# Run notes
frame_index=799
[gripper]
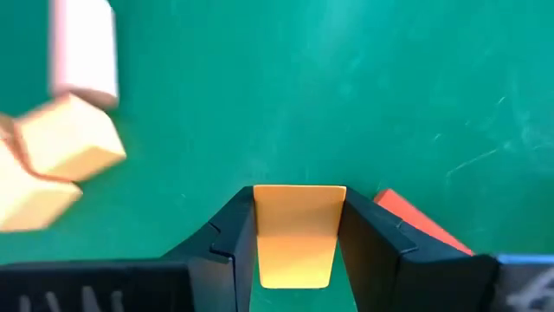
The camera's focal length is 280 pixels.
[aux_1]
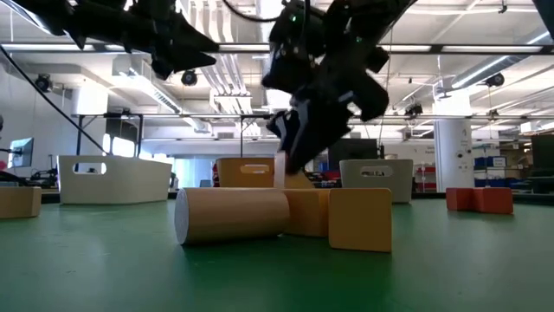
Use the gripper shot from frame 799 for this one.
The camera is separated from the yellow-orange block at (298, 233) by 9.4 centimeters.
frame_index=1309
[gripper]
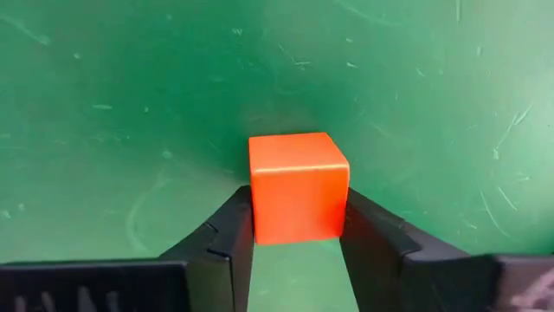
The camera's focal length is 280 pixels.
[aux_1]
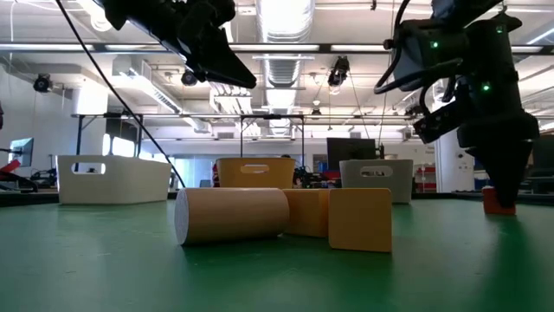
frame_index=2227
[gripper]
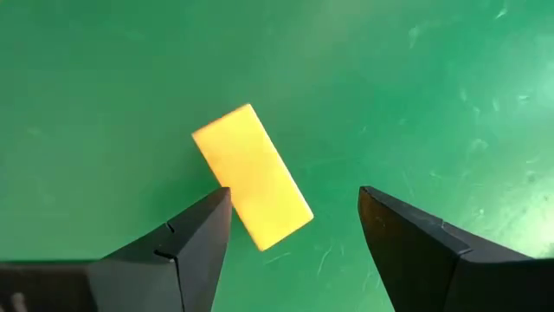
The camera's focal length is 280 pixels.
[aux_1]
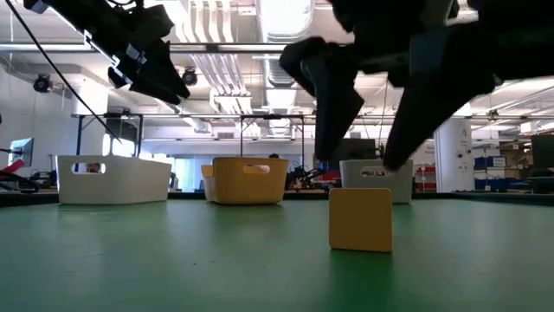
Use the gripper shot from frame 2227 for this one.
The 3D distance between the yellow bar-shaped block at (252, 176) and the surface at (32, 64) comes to 11.9 centimeters.
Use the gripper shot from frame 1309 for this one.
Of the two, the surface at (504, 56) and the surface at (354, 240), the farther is the surface at (504, 56).
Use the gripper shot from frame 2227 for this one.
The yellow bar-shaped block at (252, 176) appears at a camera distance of 11.8 centimeters.
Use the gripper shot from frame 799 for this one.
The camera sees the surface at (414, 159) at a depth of 14.9 centimeters.
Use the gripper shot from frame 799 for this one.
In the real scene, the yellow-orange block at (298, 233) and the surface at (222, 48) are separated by 12.4 centimeters, point to point.
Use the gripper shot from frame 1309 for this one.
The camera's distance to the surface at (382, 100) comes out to 11.4 centimeters.
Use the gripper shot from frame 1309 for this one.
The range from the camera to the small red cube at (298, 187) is 8.9 centimeters.
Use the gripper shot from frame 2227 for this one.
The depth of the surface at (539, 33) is 18.7 centimeters.
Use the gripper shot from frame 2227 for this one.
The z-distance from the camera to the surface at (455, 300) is 6.2 centimeters.
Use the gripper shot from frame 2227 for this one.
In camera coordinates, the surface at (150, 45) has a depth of 14.2 centimeters.
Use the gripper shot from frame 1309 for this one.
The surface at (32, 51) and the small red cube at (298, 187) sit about 9.7 centimeters from each other.
